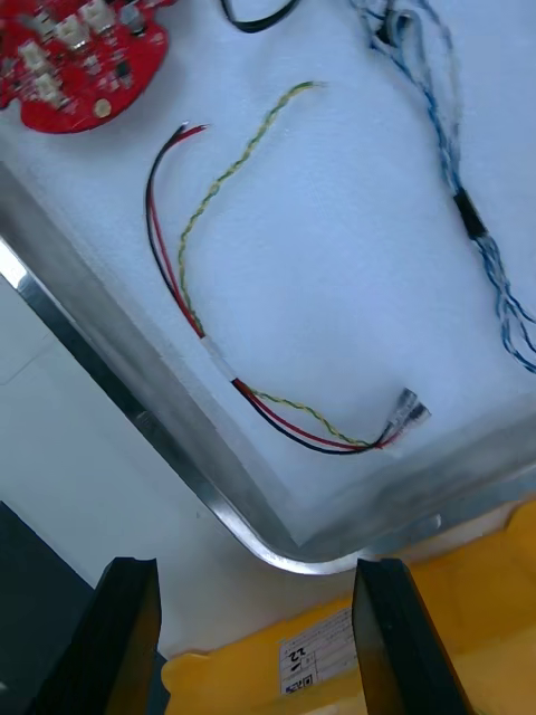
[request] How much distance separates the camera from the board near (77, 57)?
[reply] I'd estimate 15.3 cm.
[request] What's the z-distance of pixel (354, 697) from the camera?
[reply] Somewhere near 19.1 cm.
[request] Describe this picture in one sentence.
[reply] A view from above a metal tray with a white lining shows bundles of thin coloured wires and part of a red circuit board, with a yellow object and two dark gripper fingers at the bottom.
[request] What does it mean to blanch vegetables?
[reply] Boil briefly, then cool in ice water
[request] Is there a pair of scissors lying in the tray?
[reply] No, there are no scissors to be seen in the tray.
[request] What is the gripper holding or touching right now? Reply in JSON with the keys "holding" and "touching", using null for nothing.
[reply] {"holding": null, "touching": null}
